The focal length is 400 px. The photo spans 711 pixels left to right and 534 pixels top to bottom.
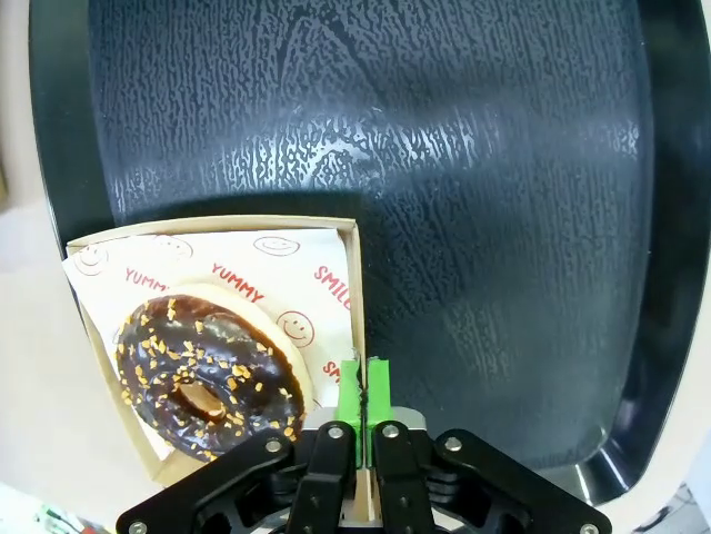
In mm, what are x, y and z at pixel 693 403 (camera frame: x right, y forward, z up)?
(217, 184, -82)

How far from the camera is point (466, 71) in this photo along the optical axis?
135mm

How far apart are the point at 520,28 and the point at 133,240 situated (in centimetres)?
17.0

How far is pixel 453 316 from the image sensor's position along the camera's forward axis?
0.560 ft

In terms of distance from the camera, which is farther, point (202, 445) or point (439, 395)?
point (439, 395)

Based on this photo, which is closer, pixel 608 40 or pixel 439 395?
pixel 608 40

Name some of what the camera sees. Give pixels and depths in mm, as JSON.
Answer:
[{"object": "chocolate donut", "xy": [208, 375], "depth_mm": 142}, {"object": "black tray", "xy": [500, 223], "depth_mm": 155}]

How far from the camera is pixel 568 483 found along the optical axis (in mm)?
196

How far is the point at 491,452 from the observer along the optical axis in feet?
0.30

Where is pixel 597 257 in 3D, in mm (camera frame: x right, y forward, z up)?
(106, 155, 8)

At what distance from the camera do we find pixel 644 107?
0.13 metres

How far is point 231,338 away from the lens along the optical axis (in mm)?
136

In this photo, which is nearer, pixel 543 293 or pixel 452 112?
pixel 452 112

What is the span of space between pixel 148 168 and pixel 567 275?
19.0 centimetres

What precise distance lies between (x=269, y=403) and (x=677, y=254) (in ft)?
0.61

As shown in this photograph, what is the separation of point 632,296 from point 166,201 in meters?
0.22

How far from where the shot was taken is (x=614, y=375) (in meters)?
0.18

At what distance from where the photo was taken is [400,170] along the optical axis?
0.494 feet
